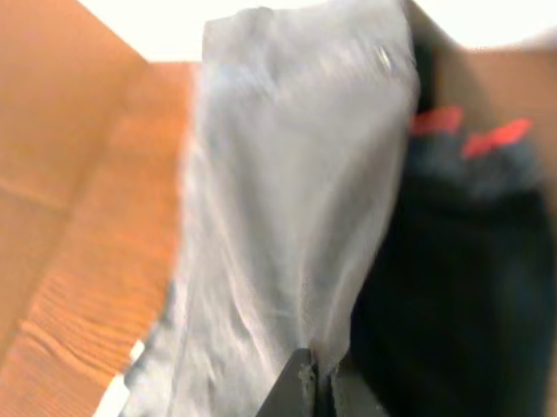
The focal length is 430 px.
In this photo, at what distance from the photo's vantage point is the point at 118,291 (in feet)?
1.402

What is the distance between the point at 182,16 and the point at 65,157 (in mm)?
208

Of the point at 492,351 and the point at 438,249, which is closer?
the point at 492,351

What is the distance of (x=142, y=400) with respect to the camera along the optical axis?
344 millimetres

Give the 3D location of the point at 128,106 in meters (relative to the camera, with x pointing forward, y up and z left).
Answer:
(0.534, 0.120, 0.176)

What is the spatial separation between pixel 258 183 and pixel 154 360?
0.534ft

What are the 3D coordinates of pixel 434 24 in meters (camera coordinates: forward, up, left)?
(0.325, 0.142, -0.120)

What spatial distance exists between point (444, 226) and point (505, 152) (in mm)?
68

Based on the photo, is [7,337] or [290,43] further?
[7,337]

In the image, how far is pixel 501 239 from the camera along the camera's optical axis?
0.803ft

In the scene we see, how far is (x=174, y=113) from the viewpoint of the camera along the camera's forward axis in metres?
0.485

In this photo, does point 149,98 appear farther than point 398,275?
Yes

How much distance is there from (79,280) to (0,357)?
118 mm

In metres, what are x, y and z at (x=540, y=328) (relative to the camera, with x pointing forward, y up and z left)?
(0.226, -0.068, -0.147)

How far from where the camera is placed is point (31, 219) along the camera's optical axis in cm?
48.9

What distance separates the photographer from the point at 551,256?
24.0 cm

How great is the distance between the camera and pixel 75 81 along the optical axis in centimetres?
50.5

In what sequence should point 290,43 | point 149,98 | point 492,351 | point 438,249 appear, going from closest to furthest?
point 492,351 → point 438,249 → point 290,43 → point 149,98

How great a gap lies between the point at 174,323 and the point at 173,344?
1.6cm

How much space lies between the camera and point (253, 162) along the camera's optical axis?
34.6 cm

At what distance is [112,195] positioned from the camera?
0.485m

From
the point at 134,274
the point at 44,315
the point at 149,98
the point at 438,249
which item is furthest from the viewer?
the point at 149,98

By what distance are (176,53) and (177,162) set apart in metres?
0.146
